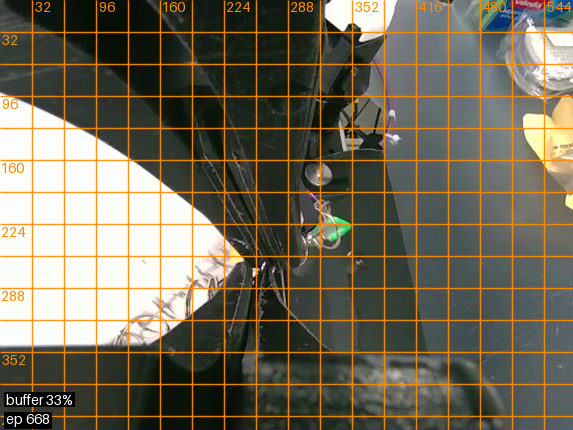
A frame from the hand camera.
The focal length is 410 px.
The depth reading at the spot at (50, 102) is 6.1 cm.
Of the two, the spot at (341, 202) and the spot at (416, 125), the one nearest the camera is the spot at (341, 202).
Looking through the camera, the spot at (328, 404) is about 3.1 cm away.
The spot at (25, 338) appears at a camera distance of 32.3 cm.
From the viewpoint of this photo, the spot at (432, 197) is 48.0 cm away.
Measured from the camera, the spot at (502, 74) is 60.3 cm away.
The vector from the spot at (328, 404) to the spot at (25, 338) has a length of 37.7 cm.
